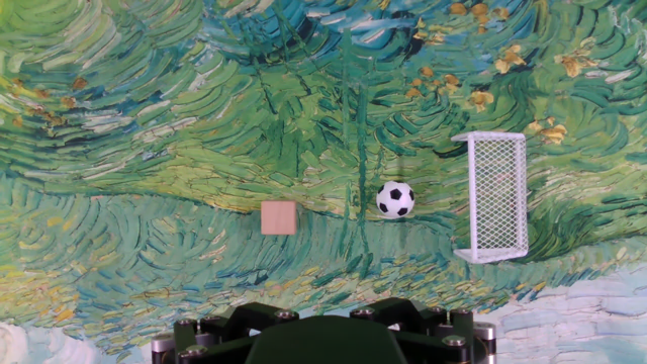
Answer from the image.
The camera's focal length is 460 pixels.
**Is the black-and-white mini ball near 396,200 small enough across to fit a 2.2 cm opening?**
no

